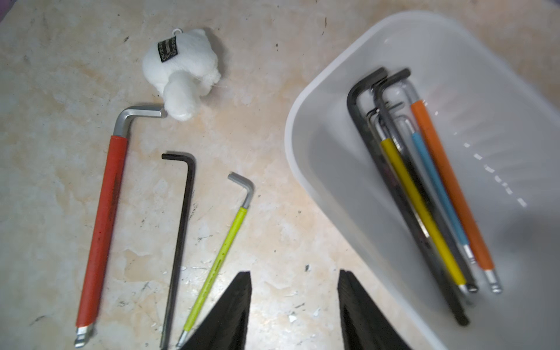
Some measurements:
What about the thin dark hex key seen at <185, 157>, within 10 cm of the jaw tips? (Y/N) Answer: N.
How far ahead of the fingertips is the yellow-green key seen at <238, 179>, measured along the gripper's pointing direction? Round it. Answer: 12 cm.
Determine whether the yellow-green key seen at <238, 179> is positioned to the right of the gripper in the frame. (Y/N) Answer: N.
